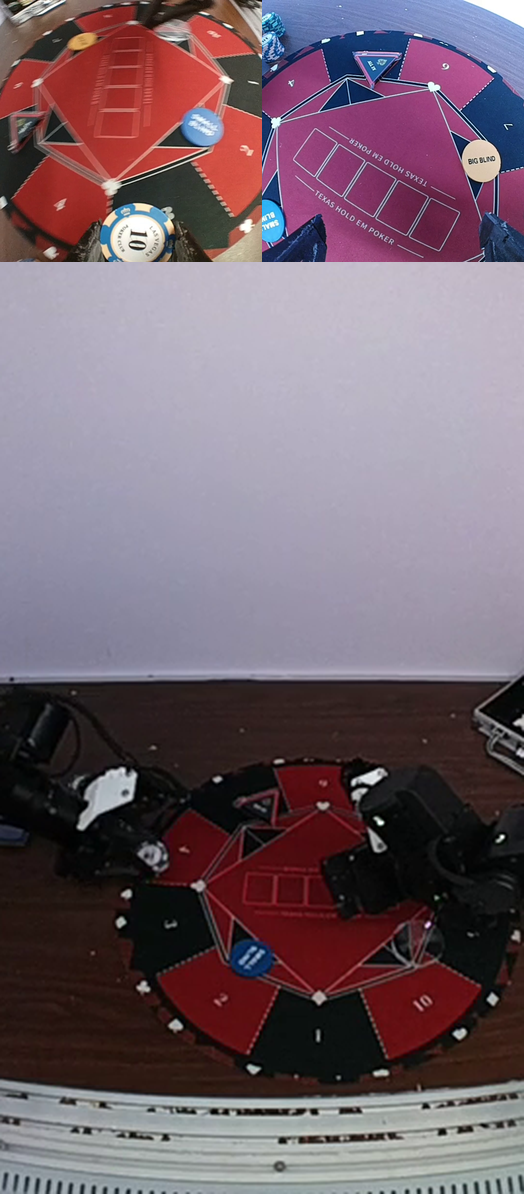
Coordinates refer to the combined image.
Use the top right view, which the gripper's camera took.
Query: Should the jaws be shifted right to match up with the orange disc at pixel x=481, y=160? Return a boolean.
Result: True
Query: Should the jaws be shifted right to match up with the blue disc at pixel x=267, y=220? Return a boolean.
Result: False
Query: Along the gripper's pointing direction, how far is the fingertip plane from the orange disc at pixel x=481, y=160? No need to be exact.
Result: 4 inches
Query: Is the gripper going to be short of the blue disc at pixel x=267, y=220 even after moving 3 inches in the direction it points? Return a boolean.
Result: False
